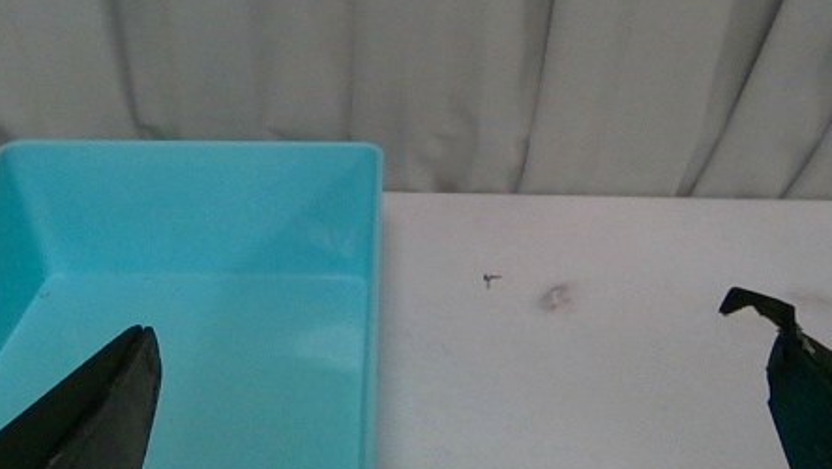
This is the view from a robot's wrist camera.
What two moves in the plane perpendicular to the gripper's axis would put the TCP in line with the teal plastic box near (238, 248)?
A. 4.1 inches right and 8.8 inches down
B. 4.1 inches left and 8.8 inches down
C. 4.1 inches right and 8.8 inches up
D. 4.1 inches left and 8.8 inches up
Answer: B
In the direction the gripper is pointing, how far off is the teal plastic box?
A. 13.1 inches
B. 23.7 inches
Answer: A
